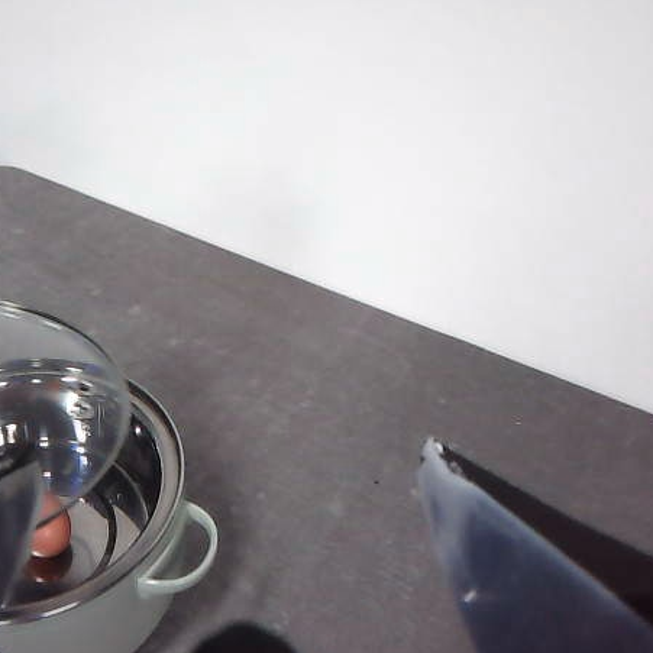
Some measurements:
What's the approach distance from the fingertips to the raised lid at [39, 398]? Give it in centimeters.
37 cm or so.
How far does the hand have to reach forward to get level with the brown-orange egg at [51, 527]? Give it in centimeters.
About 32 cm along the axis.
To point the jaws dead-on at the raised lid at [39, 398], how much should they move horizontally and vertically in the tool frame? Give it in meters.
Move the gripper 0.16 m left and 0.18 m down.
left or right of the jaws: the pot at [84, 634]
Going by the photo, left.
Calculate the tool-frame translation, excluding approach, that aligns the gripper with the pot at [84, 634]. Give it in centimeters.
Aligning the claw with the pot at [84, 634] in the tool frame takes 10 cm left and 26 cm down.
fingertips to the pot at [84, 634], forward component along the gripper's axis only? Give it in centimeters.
About 21 cm, forward only.
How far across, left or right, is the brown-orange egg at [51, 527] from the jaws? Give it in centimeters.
14 cm left.
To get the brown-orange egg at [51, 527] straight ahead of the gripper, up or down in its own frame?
Move the gripper down.
